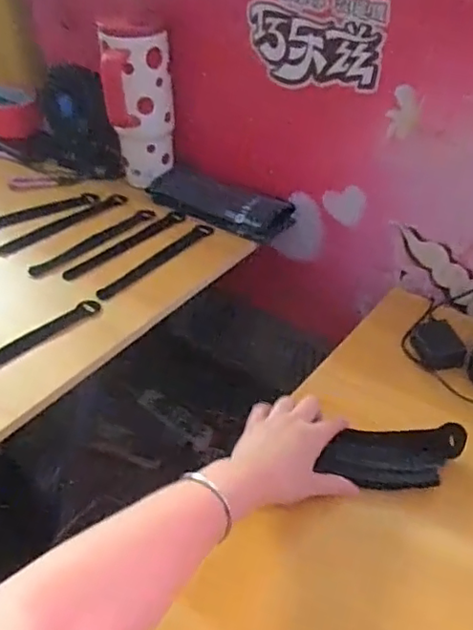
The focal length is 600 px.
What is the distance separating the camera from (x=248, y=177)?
0.885 meters

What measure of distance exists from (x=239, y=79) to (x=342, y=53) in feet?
0.576

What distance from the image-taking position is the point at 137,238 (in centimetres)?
82.1

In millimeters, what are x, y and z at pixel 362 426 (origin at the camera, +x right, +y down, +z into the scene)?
(121, 107, 560)

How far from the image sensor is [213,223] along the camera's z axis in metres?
0.849

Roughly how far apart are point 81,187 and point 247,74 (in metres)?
0.293

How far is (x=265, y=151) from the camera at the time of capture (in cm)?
86.2

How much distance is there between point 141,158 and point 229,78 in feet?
0.550

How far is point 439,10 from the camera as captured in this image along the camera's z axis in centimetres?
64.3

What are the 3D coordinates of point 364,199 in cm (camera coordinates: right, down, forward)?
(16.7, -15.0, 78.6)

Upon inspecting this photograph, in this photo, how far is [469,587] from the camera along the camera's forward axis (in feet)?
1.556

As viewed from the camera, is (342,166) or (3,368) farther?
(342,166)

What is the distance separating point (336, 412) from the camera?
574 millimetres

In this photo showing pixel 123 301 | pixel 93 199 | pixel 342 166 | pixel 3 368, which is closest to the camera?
pixel 3 368

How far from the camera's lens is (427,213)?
29.15 inches

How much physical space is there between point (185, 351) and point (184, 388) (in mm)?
55

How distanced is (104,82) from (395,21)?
0.378m

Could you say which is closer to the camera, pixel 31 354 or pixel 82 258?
pixel 31 354

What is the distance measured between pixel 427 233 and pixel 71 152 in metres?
0.554

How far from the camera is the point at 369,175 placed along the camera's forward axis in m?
0.767

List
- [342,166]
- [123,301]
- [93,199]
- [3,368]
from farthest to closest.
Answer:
[93,199], [342,166], [123,301], [3,368]

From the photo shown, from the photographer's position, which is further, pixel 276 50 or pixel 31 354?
pixel 276 50

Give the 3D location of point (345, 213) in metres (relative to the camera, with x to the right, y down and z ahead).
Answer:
(0.146, -0.135, 0.808)
